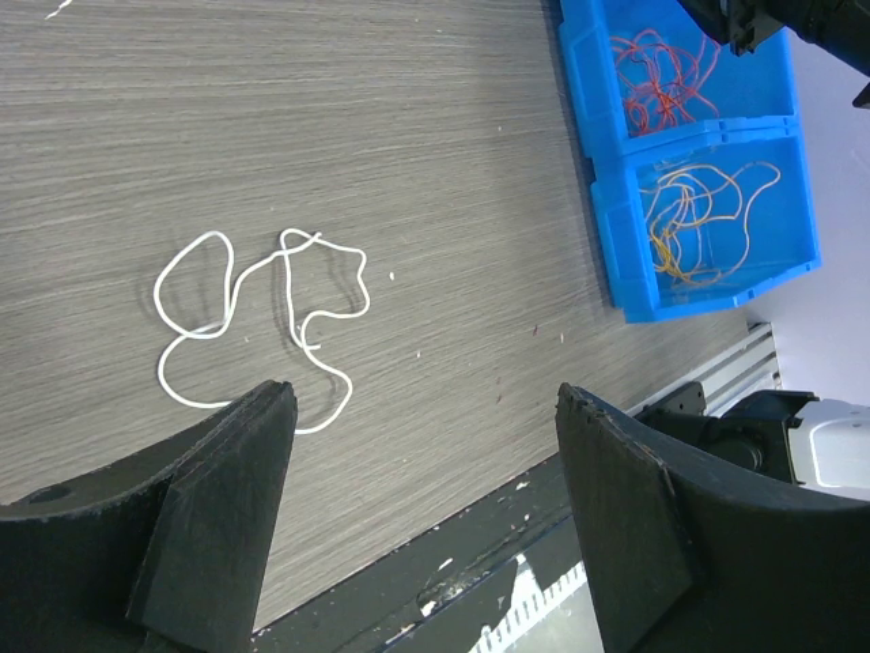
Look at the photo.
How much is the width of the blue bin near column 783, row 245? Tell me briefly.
That'd be about 145 millimetres.
